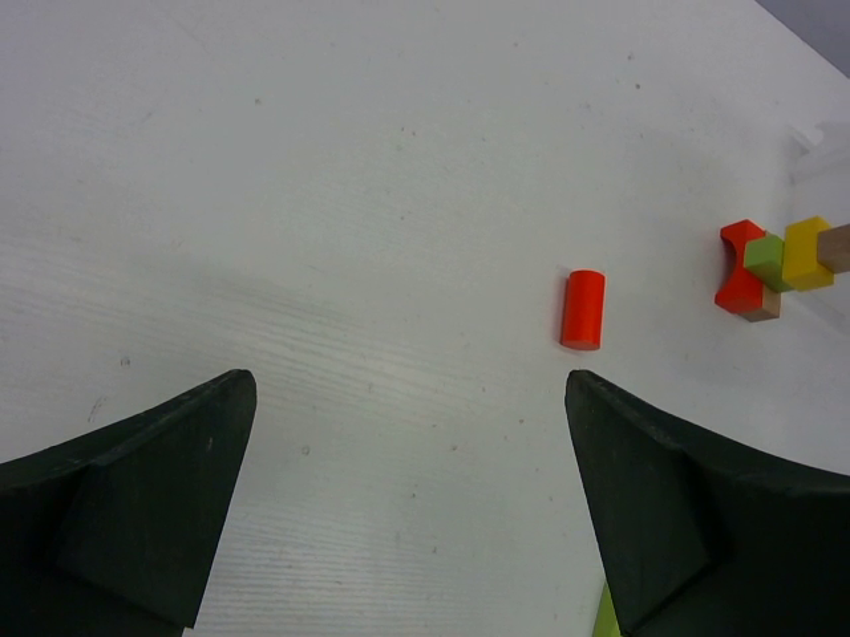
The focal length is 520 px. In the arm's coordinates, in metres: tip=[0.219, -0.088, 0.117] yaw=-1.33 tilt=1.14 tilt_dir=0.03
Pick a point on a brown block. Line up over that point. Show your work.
Brown block: at (830, 239)
Going straight down, the gripper lands at: (309, 429)
Gap right in the picture ≈ 0.367 m
Gap up in the picture ≈ 0.145 m
Picture right, in the arm's axes = (cos(yaw), sin(yaw)) = (cos(-1.33), sin(-1.33)) = (0.238, -0.971)
Picture up, in the arm's axes = (-sin(yaw), cos(yaw)) = (0.971, 0.238)
Move = gap right · picture right + gap up · picture up = 0.367 · (0.238, -0.971) + 0.145 · (0.971, 0.238) = (0.228, -0.322) m
Goal = tip + move = (0.219, -0.088) + (0.228, -0.322) = (0.447, -0.410) m
Length of the move = √(0.228² + (-0.322)²) = 0.395 m
Lined up before the move (within 0.02 m)? 0.395 ≥ 0.02, so no
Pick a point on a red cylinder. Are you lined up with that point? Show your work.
Red cylinder: at (586, 284)
Going straight down, the gripper lands at: (309, 429)
Gap right in the picture ≈ 0.175 m
Gap up in the picture ≈ 0.097 m
Picture right, in the arm's axes = (cos(yaw), sin(yaw)) = (cos(-1.33), sin(-1.33)) = (0.238, -0.971)
Picture up, in the arm's axes = (-sin(yaw), cos(yaw)) = (0.971, 0.238)
Move = gap right · picture right + gap up · picture up = 0.175 · (0.238, -0.971) + 0.097 · (0.971, 0.238) = (0.136, -0.147) m
Goal = tip + move = (0.219, -0.088) + (0.136, -0.147) = (0.355, -0.235) m
Length of the move = √(0.136² + (-0.147)²) = 0.200 m
Lined up (within 0.02 m)? 0.200 ≥ 0.02, so no
